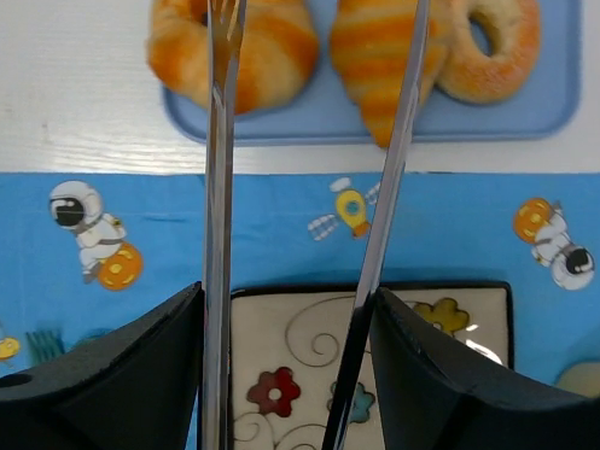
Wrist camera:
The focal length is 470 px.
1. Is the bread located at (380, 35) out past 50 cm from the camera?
no
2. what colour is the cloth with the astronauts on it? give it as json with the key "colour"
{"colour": "blue"}
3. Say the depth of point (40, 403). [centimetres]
roughly 5.8 cm
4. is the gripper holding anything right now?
no, its jaws are open and there's nothing gripped between them.
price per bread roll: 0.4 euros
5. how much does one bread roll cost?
one bread roll costs 0.4 euros.
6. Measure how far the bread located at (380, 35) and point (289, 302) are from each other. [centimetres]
roughly 18.5 cm
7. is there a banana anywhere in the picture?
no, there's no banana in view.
